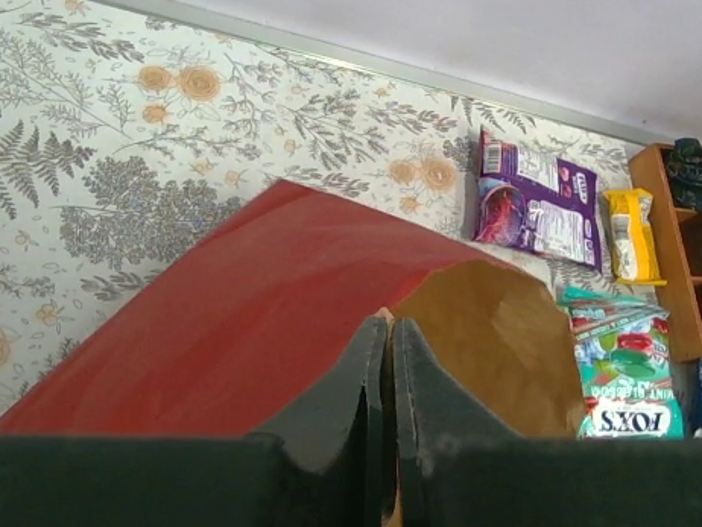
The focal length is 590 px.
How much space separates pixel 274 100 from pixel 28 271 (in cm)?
27.5

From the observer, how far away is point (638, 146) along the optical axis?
0.741m

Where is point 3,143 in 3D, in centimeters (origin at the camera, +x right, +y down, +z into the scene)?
(-29.2, -10.2, 52.0)

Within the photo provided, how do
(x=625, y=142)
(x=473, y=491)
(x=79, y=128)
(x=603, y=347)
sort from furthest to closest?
(x=625, y=142), (x=603, y=347), (x=79, y=128), (x=473, y=491)

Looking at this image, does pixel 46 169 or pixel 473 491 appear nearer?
pixel 473 491

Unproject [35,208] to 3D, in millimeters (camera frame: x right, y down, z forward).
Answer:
(-260, -46, 509)

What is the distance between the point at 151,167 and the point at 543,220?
398 millimetres

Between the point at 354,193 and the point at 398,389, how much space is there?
0.510 m

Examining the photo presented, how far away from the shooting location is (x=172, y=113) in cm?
57.3

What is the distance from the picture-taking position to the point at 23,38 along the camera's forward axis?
55.6 cm

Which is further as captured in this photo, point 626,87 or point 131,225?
point 626,87

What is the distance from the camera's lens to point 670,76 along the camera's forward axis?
2.181 ft

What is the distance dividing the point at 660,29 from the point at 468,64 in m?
0.209

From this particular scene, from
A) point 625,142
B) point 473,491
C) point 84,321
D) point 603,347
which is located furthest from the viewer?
point 625,142

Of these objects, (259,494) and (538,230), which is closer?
(259,494)

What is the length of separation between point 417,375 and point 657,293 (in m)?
0.658

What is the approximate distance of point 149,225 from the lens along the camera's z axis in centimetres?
53.1

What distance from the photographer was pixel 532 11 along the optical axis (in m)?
0.589

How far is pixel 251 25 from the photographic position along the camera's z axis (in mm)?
630

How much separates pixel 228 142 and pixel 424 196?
20.5cm

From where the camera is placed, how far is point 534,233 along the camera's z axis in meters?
0.621

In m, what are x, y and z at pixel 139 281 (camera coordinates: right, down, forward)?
(-0.177, 0.015, 0.513)

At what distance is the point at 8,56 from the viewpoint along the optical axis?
0.546 m
